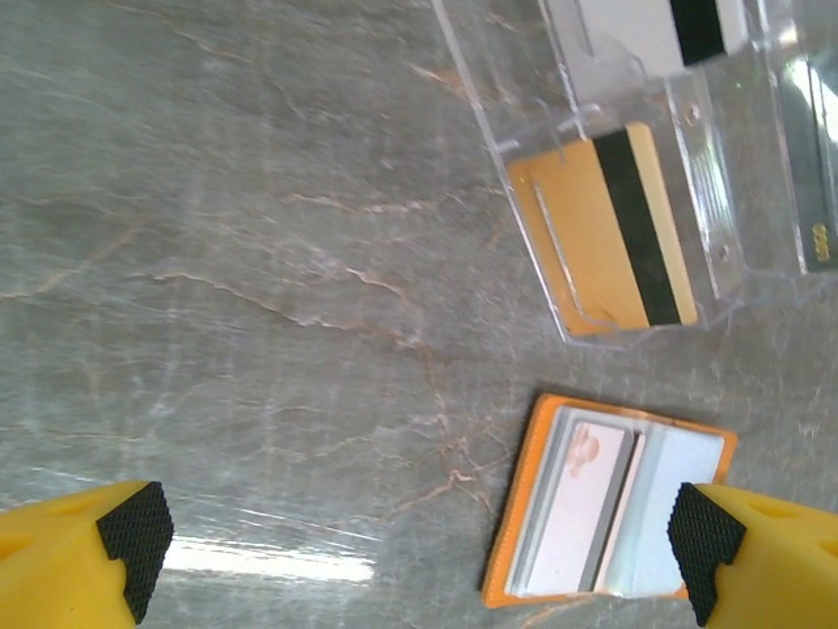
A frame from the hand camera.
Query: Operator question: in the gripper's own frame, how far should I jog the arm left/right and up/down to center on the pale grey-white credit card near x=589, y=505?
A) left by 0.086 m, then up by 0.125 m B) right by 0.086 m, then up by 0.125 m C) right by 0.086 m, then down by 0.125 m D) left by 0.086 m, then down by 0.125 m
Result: C)
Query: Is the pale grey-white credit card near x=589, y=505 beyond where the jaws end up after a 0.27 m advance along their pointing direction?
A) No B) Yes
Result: A)
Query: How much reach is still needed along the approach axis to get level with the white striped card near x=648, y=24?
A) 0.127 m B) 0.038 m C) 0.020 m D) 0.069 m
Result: A)
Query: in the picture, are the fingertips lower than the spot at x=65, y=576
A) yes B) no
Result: B)
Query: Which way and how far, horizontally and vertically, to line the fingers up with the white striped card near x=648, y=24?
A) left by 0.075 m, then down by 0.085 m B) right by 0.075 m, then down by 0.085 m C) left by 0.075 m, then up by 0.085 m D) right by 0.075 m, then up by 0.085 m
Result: D)
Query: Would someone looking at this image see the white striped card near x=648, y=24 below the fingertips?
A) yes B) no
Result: B)
